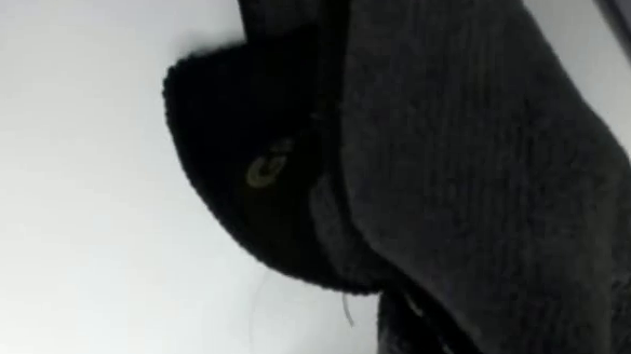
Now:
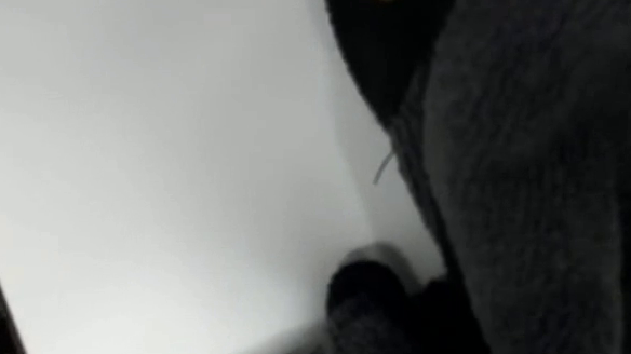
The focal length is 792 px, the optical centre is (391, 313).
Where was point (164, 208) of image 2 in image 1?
[28, 228]
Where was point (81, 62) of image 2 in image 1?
out of view
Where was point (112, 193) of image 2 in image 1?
out of view
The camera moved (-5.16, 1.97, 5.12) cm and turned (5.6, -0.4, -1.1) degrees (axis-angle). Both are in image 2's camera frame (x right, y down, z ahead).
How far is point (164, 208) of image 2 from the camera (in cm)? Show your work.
Same point in image 1: (28, 228)
Lens distortion: small
With the camera's turn undone = (28, 228) rotated by (-5.6, 0.4, 1.1) degrees = (38, 299)
Disparity in x = 38 − 164 = -126 px
Pixels from centre = 38 − 391 = -353 px
Depth = (focal length × move right − pixels from centre × move ahead) / disparity = (792 × (-5.16) − (-353) × 5.12) / (-126) = (-4086.72 − (-1807.36)) / (-126) = -2279.36 / (-126) = 18.1 cm
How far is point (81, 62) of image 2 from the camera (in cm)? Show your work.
Same point in image 1: out of view, so can't triangulate
Depth ≈ 17.3 cm
